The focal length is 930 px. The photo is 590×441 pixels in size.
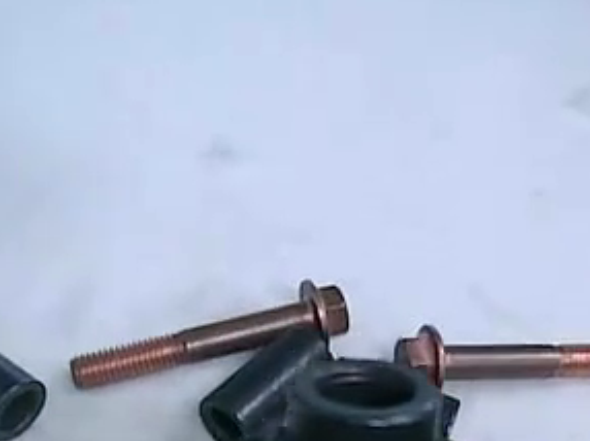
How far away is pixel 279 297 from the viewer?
26.6 cm

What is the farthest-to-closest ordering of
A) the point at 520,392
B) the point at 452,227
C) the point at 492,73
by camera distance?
the point at 492,73, the point at 452,227, the point at 520,392

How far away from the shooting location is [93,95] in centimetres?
32.9

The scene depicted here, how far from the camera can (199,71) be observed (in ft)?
1.131

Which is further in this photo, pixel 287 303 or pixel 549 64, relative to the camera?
pixel 549 64

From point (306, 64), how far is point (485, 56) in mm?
72

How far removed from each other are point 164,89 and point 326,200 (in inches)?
3.00

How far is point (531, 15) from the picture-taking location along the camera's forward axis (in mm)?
393

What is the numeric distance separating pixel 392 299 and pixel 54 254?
9.7cm

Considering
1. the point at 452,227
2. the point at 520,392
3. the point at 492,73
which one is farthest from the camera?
the point at 492,73

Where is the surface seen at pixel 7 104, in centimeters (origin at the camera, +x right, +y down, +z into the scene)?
(-9.3, -3.7, 32.2)

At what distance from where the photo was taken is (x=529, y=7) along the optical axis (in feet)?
1.304

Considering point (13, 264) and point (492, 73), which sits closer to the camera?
point (13, 264)

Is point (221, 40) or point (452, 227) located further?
point (221, 40)

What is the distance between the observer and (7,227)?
0.279m

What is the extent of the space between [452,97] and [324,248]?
9.6 centimetres

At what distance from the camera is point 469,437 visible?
0.764ft

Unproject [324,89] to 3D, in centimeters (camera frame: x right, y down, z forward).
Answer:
(1.1, -4.7, 34.2)

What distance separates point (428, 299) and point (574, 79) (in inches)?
5.44

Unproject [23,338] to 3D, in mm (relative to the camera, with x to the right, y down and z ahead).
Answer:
(-71, 31, 249)

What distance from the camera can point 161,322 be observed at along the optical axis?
25.6cm

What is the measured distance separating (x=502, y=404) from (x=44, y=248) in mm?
136

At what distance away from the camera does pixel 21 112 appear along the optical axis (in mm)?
319
